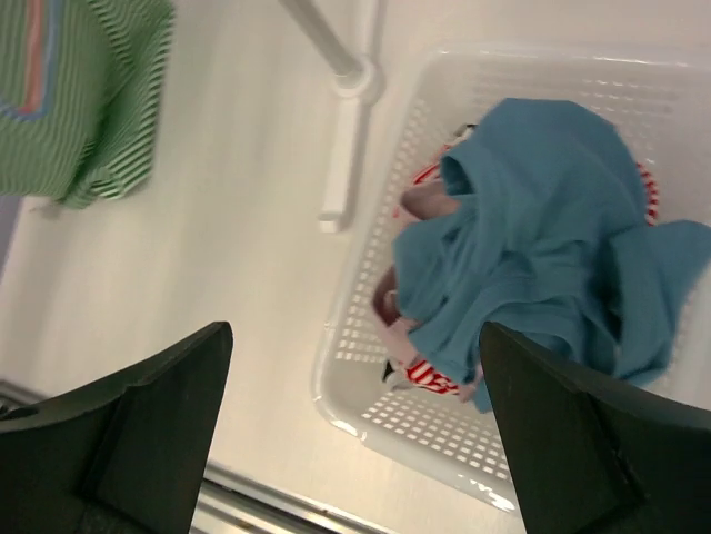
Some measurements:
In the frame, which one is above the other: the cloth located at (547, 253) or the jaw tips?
The cloth located at (547, 253)
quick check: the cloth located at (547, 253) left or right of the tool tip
Right
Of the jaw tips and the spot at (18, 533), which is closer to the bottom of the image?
The spot at (18, 533)
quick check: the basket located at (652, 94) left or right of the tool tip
Right
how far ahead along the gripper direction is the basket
9.4 inches
